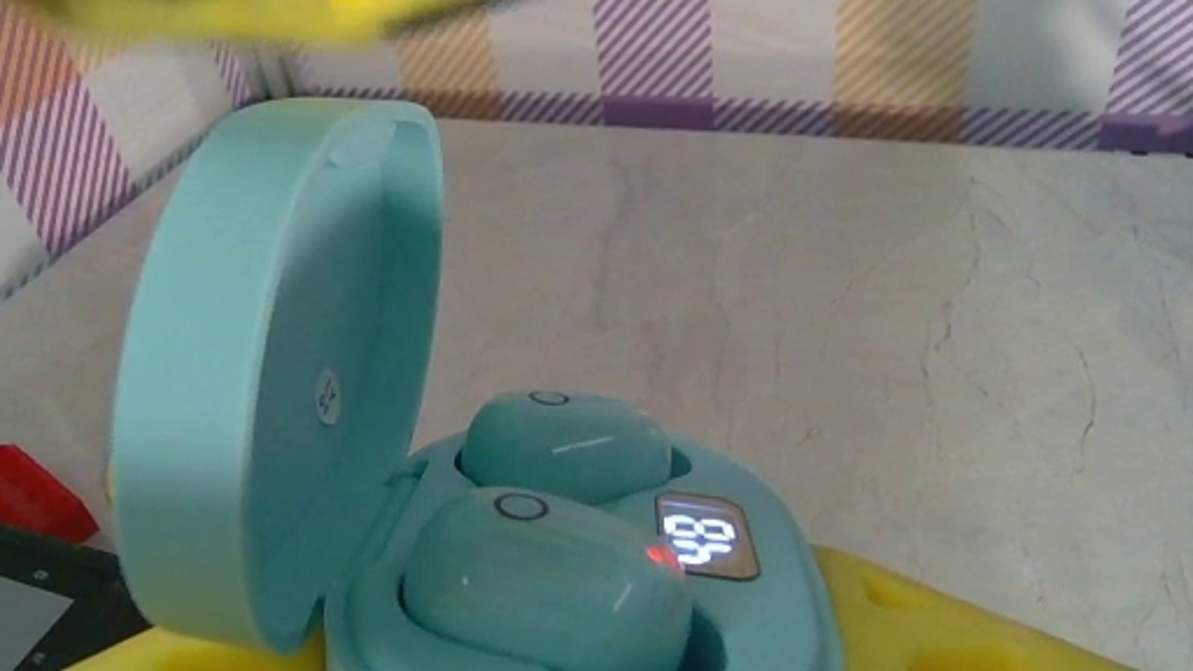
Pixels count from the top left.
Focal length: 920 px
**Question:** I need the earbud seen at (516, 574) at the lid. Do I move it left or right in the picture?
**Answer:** left

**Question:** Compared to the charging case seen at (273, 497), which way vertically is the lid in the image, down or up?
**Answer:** up

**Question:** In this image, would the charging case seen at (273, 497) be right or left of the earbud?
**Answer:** left

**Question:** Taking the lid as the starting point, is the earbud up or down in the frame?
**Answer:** down

